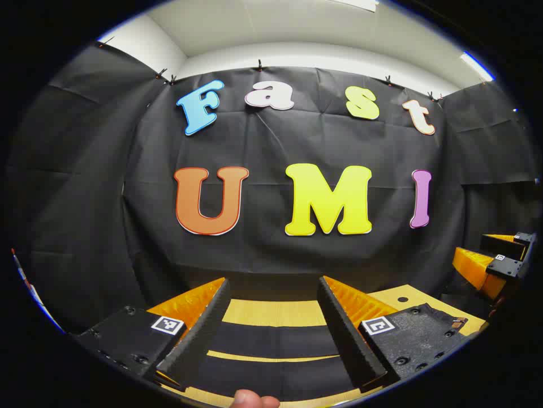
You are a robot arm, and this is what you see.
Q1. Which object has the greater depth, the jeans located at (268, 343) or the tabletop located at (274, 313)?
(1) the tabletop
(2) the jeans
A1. 1

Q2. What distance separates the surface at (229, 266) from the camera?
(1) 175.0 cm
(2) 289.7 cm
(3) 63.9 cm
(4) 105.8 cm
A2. 3

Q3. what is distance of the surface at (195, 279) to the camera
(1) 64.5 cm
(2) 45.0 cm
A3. 1

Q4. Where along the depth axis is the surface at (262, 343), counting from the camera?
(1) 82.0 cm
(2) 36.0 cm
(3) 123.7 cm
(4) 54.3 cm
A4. 2

